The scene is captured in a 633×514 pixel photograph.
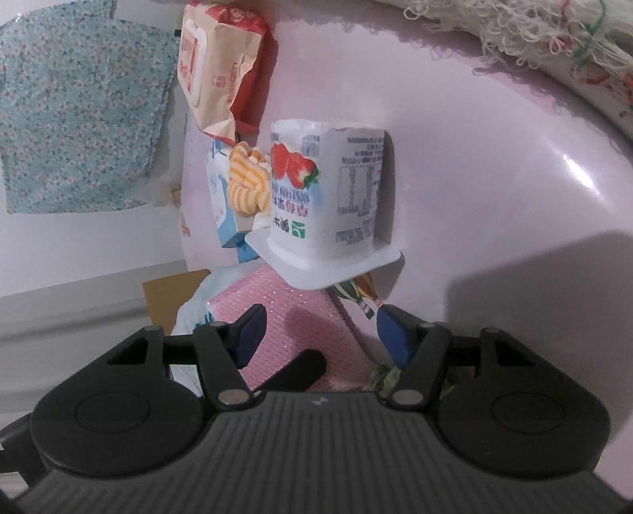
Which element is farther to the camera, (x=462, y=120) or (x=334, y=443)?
(x=462, y=120)

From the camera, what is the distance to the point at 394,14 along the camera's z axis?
0.321ft

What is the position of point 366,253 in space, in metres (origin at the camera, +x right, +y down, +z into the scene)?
(0.020, -0.003, 0.135)

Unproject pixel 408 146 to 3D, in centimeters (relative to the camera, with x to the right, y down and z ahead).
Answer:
(3.7, -4.8, 11.6)

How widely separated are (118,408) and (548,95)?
0.484 ft

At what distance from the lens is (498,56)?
7.3cm

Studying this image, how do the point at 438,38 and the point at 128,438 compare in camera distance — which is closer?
the point at 128,438

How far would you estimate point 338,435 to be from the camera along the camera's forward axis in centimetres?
4.7

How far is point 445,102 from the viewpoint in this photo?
96 mm

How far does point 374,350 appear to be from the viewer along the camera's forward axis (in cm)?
16.9

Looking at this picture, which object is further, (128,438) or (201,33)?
(201,33)

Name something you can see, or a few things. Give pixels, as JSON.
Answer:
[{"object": "pink table", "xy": [494, 178]}, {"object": "strawberry yoghurt cup", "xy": [325, 189]}]

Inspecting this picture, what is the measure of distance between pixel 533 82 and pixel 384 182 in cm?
8.1

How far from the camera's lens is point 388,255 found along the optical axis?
5.28 inches

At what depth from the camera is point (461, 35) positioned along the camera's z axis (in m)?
0.08

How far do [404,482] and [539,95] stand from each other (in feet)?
0.37

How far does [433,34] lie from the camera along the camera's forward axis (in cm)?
8.9

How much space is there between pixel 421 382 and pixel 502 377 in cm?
2.1
